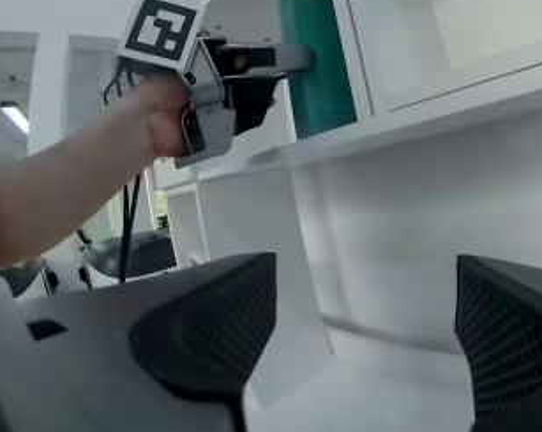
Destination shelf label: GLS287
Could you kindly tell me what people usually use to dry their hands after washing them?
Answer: A towel
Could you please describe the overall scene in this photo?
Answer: A person's bare arm reaches in from the left, with the hand at a grey and black gripping device near a teal upright object. White shelving or cabinet panels fill much of the view, and dark chairs can be seen in the background on the left. Two dark, textured jaws are in the foreground.
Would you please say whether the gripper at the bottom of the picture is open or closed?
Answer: Open
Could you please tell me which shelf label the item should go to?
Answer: The item should go to the shelf labelled GLS287.
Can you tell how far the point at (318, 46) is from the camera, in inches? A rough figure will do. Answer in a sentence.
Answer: The depth is 10 inches.
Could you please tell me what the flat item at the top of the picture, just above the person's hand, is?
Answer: A black-and-white square marker
